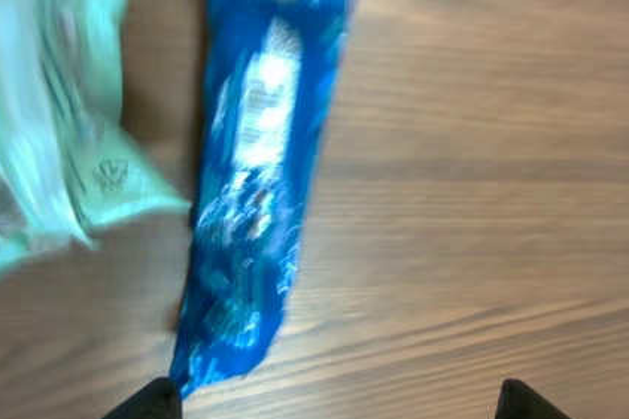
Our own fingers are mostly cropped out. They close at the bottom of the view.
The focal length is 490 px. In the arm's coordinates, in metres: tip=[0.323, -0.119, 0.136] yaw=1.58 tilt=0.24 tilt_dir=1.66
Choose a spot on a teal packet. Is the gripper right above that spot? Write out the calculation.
Teal packet: pixel (11, 23)
Where the gripper would land: (268, 213)
Gap right in the picture ≈ -0.067 m
Gap up in the picture ≈ 0.068 m
Picture right, in the arm's axes = (cos(yaw), sin(yaw)) = (cos(1.58), sin(1.58)) = (-0.009, 1.000)
Picture up, in the arm's axes = (-sin(yaw), cos(yaw)) = (-1.000, -0.009)
Move = gap right × picture right + gap up × picture up = -0.067 × (-0.009, 1.000) + 0.068 × (-1.000, -0.009) = (-0.067, -0.068) m
Goal = tip + move = (0.323, -0.119) + (-0.067, -0.068) = (0.256, -0.187) m
Length of the move = √((-0.067)² + (-0.068)²) = 0.095 m
Lined up (within 0.02 m)? 0.095 ≥ 0.02, so no
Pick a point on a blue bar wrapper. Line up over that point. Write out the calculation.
Blue bar wrapper: pixel (279, 33)
Where the gripper would land: (268, 213)
Gap right in the picture ≈ 0.007 m
Gap up in the picture ≈ 0.064 m
Picture right, in the arm's axes = (cos(yaw), sin(yaw)) = (cos(1.58), sin(1.58)) = (-0.009, 1.000)
Picture up, in the arm's axes = (-sin(yaw), cos(yaw)) = (-1.000, -0.009)
Move = gap right × picture right + gap up × picture up = 0.007 × (-0.009, 1.000) + 0.064 × (-1.000, -0.009) = (-0.064, 0.006) m
Goal = tip + move = (0.323, -0.119) + (-0.064, 0.006) = (0.259, -0.113) m
Length of the move = √((-0.064)² + 0.006²) = 0.064 m
Lined up already (within 0.02 m)? 0.064 ≥ 0.02, so no
